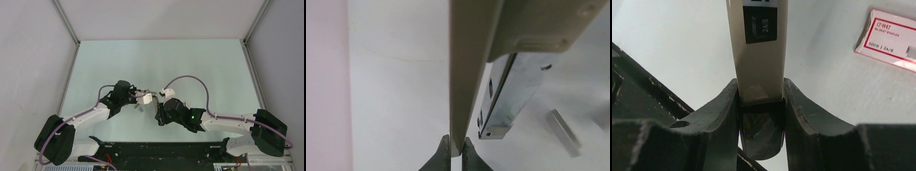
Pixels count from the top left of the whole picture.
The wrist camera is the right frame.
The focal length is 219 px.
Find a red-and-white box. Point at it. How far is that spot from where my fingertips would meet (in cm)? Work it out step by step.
Where the fingertips would meet: pixel (762, 83), depth ≈ 14.9 cm
Red-and-white box: pixel (898, 39), depth ≈ 17.7 cm
Forward = object depth - fingertip depth = 17.7 - 14.9 = 2.8 cm
Right of the fingertips ≈ 11.1 cm
Down from the fingertips ≈ -3.3 cm
Distance = √(forward² + right² + down²) = √(2.8² + 11.1² + (-3.3)²) = 11.9 cm
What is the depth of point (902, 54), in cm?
17.4
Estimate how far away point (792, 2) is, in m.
0.211
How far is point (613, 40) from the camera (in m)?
0.303
